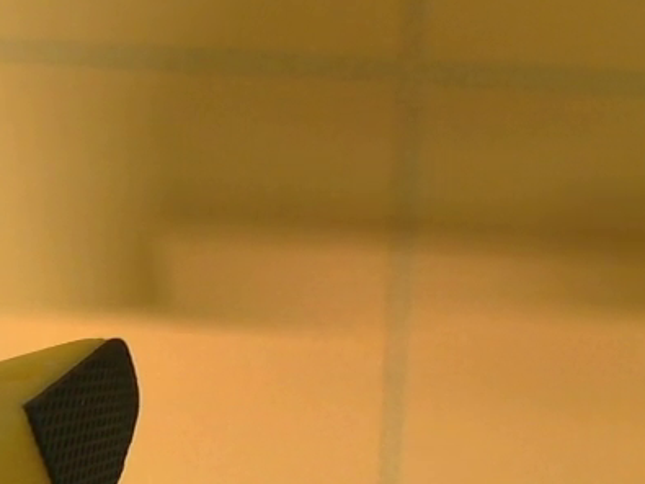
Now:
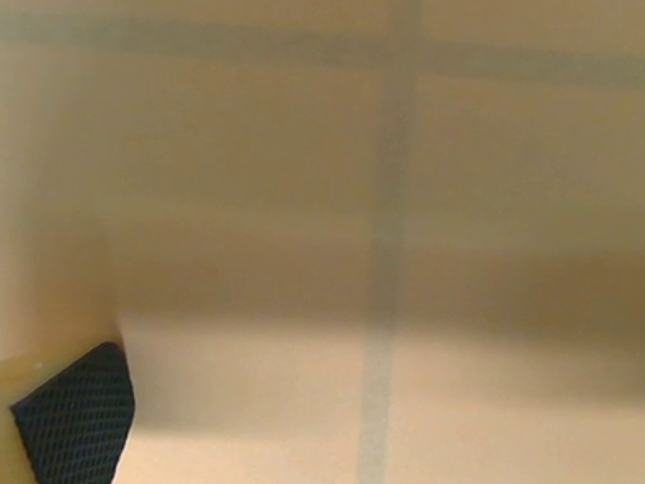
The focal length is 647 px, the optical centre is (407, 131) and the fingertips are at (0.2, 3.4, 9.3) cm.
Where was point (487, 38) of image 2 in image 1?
[483, 58]
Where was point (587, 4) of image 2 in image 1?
[561, 28]
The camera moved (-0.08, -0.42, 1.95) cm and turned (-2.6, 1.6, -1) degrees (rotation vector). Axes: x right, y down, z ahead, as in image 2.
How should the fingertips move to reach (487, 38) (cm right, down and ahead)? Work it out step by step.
Match in image 1: (483, 58)
Lens distortion: small
Without the rotation = (483, 58) rotated by (2.6, -1.6, 1) degrees = (467, 30)
Disparity in x = 467 − 487 = -20 px
Pixels from centre = 467 − 407 = 60 px
Depth = (focal length × move right − pixels from centre × move ahead) / disparity = (647 × (-0.08) − 60 × 1.95) / (-20) = (-51.76 − 117) / (-20) = -168.76 / (-20) = 8.4 cm
Right of the camera = (x − centre x) × depth / focal length = (487 − 407) × 8.4 / 647 = 1.0 cm
Down from the camera = (y − centre y) × depth / focal length = (38 − 131) × 8.4 / 647 = -1.2 cm
From the fingertips = (right, down, depth) − fingertips = (1.0, -1.2, 8.4) − (0.2, 3.4, 9.3) = (0.8, -4.6, -0.9) cm
Would the fingertips close on that exact spot? no
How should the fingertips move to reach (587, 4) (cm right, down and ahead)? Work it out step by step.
Match in image 1: (561, 28)
Lens distortion: small
Without the rotation = (561, 28) rotated by (2.6, -1.6, 1) degrees = (545, 1)
Disparity in x = 545 − 587 = -42 px
Pixels from centre = 545 − 407 = 138 px
Depth = (focal length × move right − pixels from centre × move ahead) / disparity = (647 × (-0.08) − 138 × 1.95) / (-42) = (-51.76 − 269.1) / (-42) = -320.86 / (-42) = 7.6 cm
Right of the camera = (x − centre x) × depth / focal length = (587 − 407) × 7.6 / 647 = 2.1 cm
Down from the camera = (y − centre y) × depth / focal length = (4 − 131) × 7.6 / 647 = -1.5 cm
From the fingertips = (right, down, depth) − fingertips = (2.1, -1.5, 7.6) − (0.2, 3.4, 9.3) = (1.9, -4.9, -1.7) cm
Would the fingertips close on that exact spot? no
